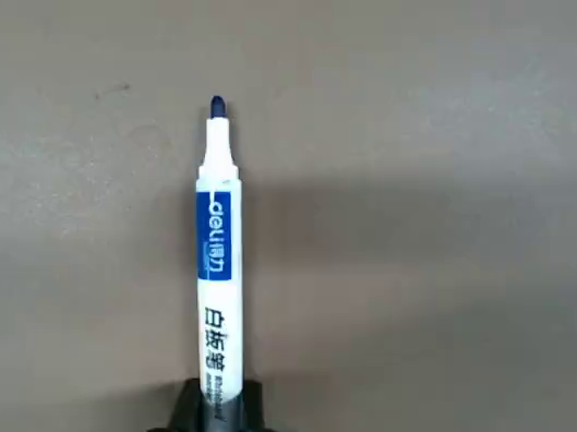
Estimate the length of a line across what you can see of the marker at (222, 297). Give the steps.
Actual size ≈ 1.4 cm
Opposite edges: (197, 298), (241, 297)
Size in the image = √((241 - 197)² + (298 - 297)²) = 44 px
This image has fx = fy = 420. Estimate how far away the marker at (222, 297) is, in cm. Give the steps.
Depth = focal length × actual size / size in the image = 420 × 1.4 / 44 = 13.4 cm
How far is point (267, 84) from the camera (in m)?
0.140
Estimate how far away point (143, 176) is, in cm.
14.4
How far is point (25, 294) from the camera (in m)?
0.149
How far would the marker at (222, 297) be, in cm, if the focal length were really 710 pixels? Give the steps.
Depth = focal length × actual size / size in the image = 710 × 1.4 / 44 = 22.6 cm
